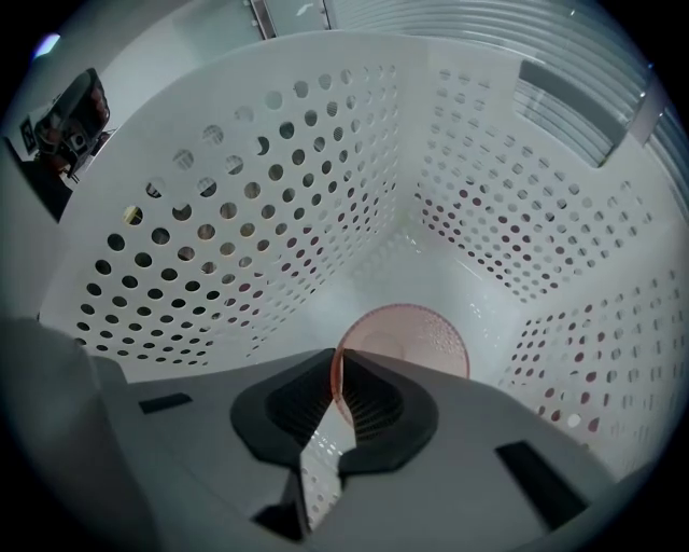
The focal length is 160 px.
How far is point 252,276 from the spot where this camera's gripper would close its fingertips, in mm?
116

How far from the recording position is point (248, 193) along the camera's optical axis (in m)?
0.109

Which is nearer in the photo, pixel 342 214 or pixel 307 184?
pixel 307 184

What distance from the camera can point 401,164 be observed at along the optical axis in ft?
0.713

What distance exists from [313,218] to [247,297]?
0.118 meters

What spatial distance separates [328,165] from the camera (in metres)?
0.144

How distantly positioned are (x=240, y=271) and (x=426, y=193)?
286mm

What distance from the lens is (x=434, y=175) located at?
0.658 feet

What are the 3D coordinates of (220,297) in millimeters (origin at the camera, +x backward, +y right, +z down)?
(-143, -127, 25)

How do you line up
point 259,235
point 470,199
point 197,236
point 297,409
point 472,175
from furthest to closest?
point 470,199
point 472,175
point 259,235
point 197,236
point 297,409

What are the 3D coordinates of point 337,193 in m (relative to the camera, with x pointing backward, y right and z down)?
(-0.175, -0.007, -0.091)

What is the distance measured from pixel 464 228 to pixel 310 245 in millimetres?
250

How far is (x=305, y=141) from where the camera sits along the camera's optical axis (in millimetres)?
112

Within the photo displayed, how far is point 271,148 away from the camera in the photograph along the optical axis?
9.9cm

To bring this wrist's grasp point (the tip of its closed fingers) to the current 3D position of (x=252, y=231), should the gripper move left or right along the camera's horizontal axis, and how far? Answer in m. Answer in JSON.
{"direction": "left", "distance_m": 0.074}

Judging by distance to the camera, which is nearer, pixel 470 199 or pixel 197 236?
pixel 197 236

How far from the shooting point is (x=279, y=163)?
11.1 centimetres

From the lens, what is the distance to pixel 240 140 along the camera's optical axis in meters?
0.080

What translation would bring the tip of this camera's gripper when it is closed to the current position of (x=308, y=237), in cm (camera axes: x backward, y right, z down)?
(-8.1, -3.4, -9.5)

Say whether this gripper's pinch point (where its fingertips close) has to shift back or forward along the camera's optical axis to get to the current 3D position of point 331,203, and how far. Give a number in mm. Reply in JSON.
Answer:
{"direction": "forward", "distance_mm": 73}

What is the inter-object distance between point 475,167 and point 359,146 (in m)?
0.152

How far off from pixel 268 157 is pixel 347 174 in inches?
3.61

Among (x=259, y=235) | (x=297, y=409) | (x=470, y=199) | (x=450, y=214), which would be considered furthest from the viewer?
(x=450, y=214)

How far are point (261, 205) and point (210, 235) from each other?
0.158 ft

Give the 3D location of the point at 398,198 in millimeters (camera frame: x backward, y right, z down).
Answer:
(-273, 101, -135)

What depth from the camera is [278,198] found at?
0.131 m
